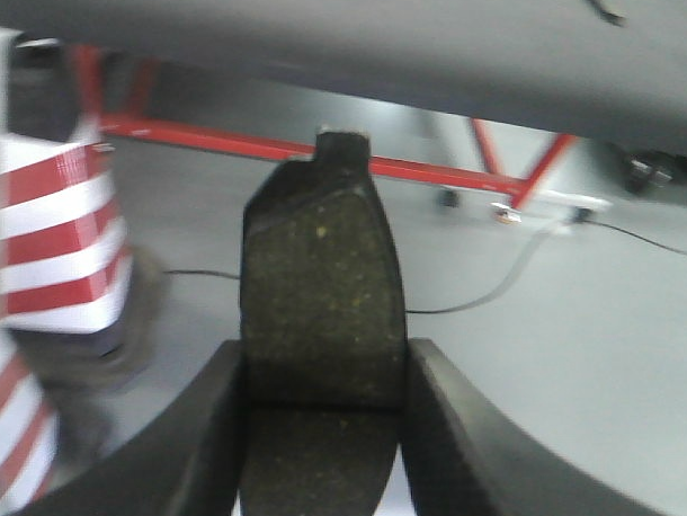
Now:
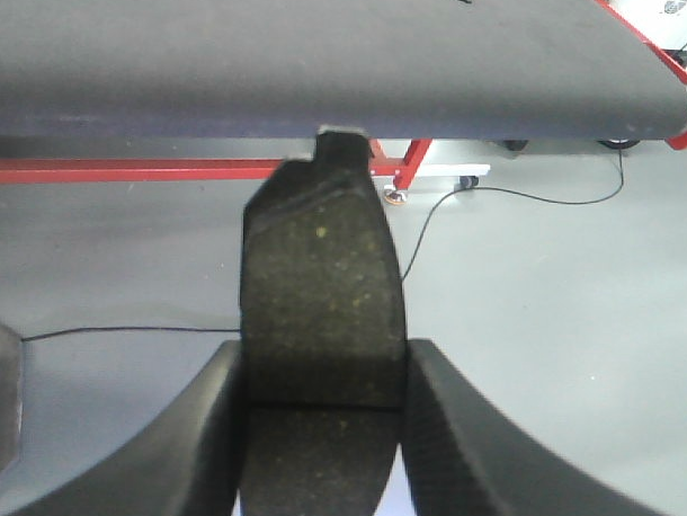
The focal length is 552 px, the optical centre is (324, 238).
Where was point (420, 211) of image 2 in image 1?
[528, 233]
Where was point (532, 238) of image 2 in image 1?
[641, 279]
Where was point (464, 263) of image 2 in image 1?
[566, 289]
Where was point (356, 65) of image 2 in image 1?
[509, 59]
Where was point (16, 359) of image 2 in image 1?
[159, 284]
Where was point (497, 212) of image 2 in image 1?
[608, 248]
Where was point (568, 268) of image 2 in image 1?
[675, 316]
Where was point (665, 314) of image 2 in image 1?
out of view
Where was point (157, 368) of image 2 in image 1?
hidden
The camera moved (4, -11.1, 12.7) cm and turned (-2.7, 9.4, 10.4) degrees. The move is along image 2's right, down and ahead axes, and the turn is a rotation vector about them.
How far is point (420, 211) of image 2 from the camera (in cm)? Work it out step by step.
Same point in image 1: (528, 233)
Lens distortion: small
Without the rotation = (528, 233) rotated by (2.7, -9.4, -10.4) degrees = (425, 181)
Disparity in y = 181 − 211 = -30 px
Pixels from centre = 181 − 238 = -57 px
Depth = (focal length × move down − pixels from centre × move ahead) / disparity = (552 × (-11.1) − (-57) × 12.7) / (-30) = (-6127.2 − (-723.9)) / (-30) = -5403.3 / (-30) = 180.1 cm
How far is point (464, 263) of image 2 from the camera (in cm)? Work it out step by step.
Same point in image 1: (566, 289)
Lens distortion: small
Without the rotation = (566, 289) rotated by (2.7, -9.4, -10.4) degrees = (467, 227)
Disparity in y = 227 − 263 = -36 px
Pixels from centre = 227 − 238 = -11 px
Depth = (focal length × move down − pixels from centre × move ahead) / disparity = (552 × (-11.1) − (-11) × 12.7) / (-36) = (-6127.2 − (-139.7)) / (-36) = -5987.5 / (-36) = 166.3 cm
